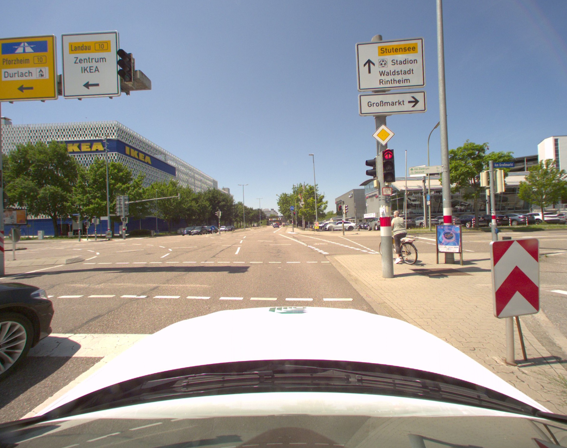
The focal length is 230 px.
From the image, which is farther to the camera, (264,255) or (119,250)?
(119,250)

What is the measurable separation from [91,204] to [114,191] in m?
6.88

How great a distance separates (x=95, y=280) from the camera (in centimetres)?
627

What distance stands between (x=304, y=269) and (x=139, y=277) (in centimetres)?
468

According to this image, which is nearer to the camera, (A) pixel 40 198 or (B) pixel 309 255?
(B) pixel 309 255

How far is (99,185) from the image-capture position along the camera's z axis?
4325 cm

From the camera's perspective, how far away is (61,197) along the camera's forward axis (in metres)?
42.9

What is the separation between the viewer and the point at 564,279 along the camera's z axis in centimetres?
528

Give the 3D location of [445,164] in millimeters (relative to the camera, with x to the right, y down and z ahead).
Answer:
(15864, -5771, 22324)

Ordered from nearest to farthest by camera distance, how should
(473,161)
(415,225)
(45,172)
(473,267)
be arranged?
(473,267) → (473,161) → (415,225) → (45,172)

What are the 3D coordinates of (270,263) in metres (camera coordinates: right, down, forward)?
(-0.44, 1.39, 8.27)

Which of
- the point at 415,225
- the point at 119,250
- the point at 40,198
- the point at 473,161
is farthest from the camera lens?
the point at 40,198

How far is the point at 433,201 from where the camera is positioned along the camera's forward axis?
56974mm

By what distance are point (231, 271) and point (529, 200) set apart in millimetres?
33200

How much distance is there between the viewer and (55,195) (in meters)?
42.5

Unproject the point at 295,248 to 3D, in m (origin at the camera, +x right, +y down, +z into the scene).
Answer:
(0.66, 1.32, 12.65)

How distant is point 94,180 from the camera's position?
140 ft

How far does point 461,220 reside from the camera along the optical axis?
2674 cm

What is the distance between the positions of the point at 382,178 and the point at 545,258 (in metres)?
45.2

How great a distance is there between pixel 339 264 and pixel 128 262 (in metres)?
8.16

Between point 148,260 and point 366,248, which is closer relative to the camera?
point 148,260

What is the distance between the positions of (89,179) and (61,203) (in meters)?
6.90

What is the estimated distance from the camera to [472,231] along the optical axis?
1945 centimetres
